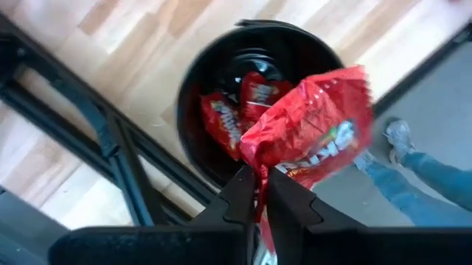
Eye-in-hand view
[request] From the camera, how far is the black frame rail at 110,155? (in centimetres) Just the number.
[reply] 24.9
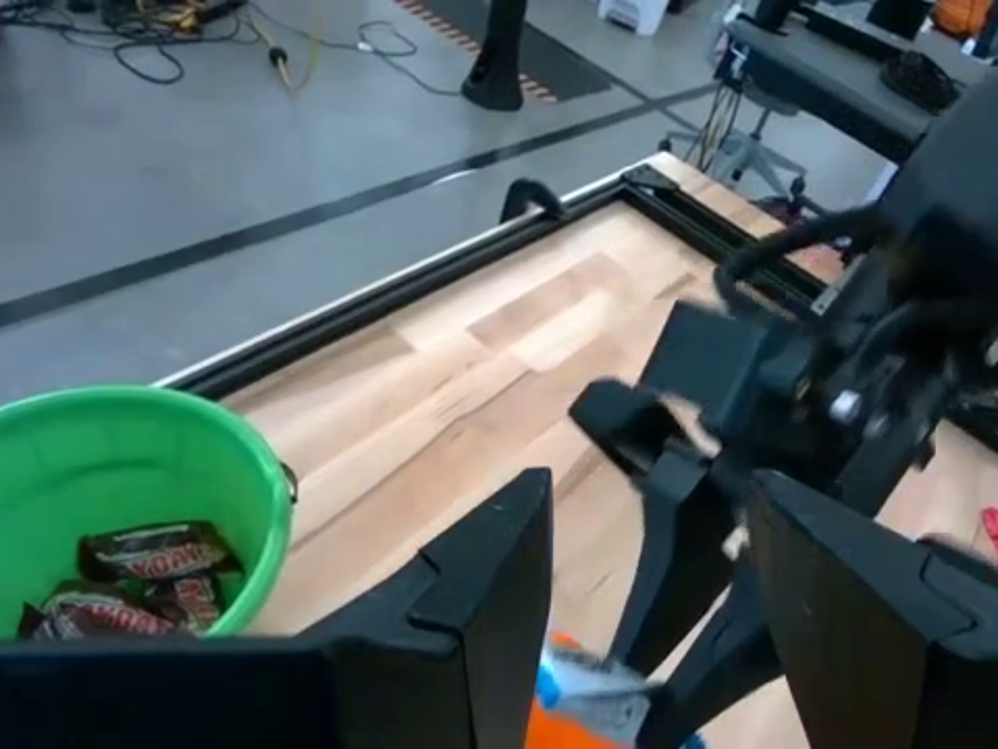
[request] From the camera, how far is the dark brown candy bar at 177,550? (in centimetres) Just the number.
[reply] 38.3
